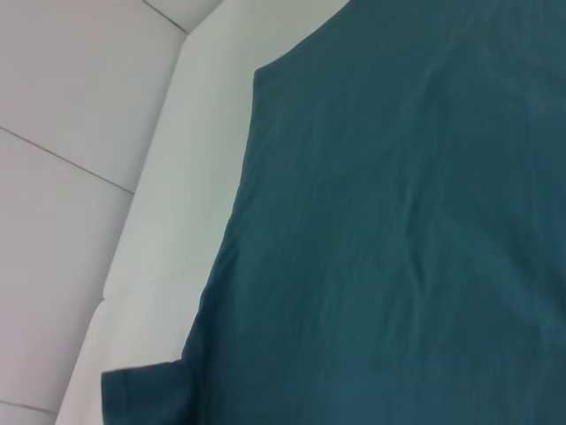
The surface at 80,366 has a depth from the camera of 32 in.
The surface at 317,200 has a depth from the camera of 21 in.
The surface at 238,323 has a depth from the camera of 21 in.
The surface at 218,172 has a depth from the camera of 29 in.
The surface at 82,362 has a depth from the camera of 32 in.
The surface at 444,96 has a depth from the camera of 18 in.
